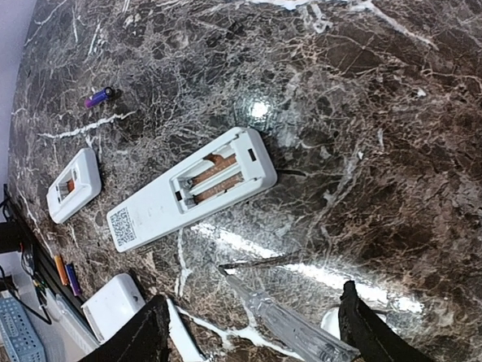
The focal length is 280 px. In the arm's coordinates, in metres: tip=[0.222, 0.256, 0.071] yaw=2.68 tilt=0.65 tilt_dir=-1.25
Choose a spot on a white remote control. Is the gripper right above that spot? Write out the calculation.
White remote control: at (154, 203)
Spot straight below the gripper: (307, 259)
Gap right in the picture ~ -0.098 m
Gap up in the picture ~ 0.028 m
Picture right, in the arm's axes = (cos(yaw), sin(yaw)) = (cos(2.68), sin(2.68)) = (-0.895, 0.445)
Picture up, in the arm's axes = (-sin(yaw), cos(yaw)) = (-0.445, -0.895)
Move = gap right * picture right + gap up * picture up = -0.098 * (-0.895, 0.445) + 0.028 * (-0.445, -0.895) = (0.075, -0.069) m
Target = tip + move = (0.222, 0.256) + (0.075, -0.069) = (0.297, 0.187) m
Distance to move = sqrt(0.075**2 + (-0.069)**2) = 0.102 m
Lined up (within 0.02 m)? 0.102 >= 0.02, so no
